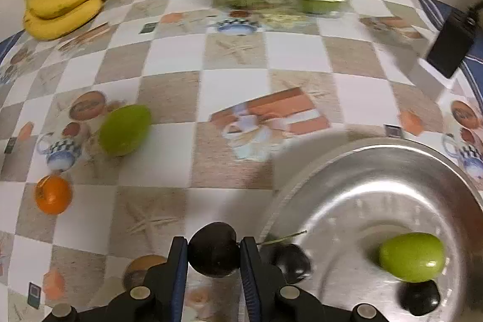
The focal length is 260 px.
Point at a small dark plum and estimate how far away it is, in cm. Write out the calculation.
Location: (212, 247)
Edge pixels: (213, 222), (213, 276)
Apparent size = 276 − 222 = 54 px
Real size ≈ 2.7 cm
Distance = focal length × real size / apparent size = 260 × 2.7 / 54 = 13.0 cm
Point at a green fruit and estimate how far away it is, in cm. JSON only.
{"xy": [413, 256], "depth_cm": 12.7}
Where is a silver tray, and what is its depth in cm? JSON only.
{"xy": [369, 192], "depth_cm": 17.5}
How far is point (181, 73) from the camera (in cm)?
24.8
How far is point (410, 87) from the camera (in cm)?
20.4
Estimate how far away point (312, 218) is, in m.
0.176
